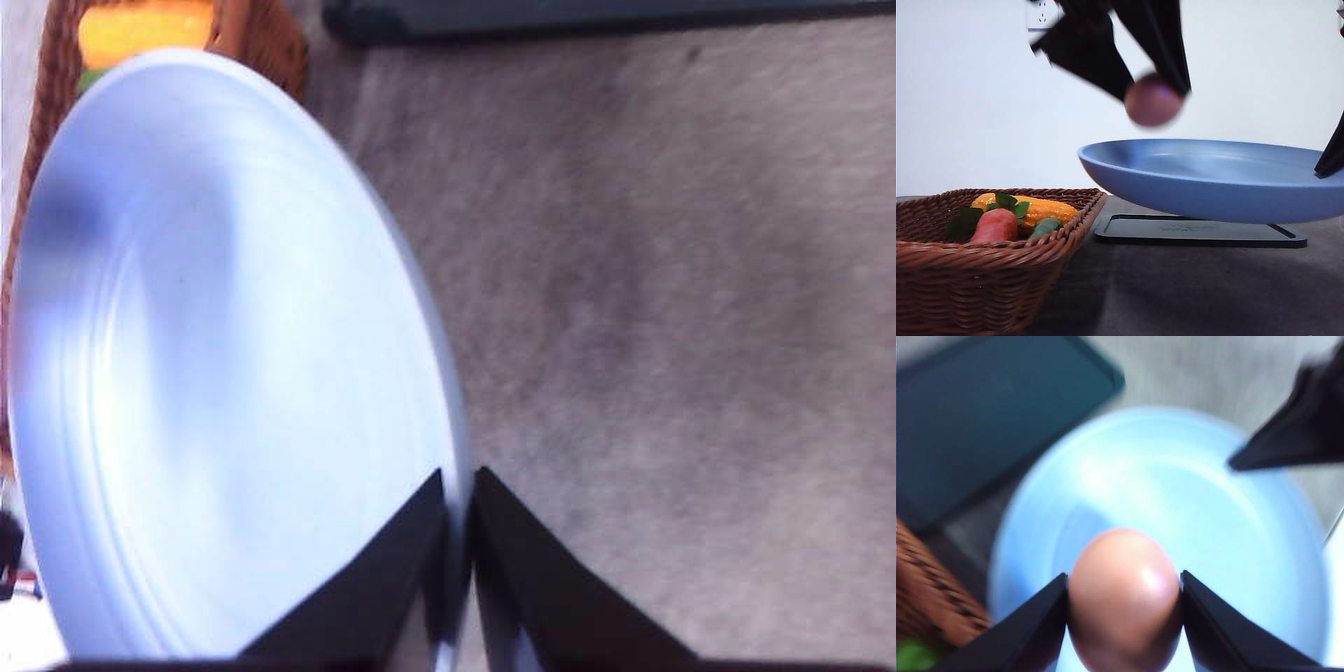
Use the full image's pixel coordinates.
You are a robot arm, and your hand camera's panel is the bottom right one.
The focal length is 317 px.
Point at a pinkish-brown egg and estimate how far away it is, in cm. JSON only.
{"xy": [1124, 598], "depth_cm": 9.8}
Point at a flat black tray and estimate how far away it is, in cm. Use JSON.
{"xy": [987, 413], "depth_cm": 30.7}
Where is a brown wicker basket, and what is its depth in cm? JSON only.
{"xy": [928, 598], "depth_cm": 21.2}
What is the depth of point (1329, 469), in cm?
35.0
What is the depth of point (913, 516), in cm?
26.1
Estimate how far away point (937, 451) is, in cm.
28.5
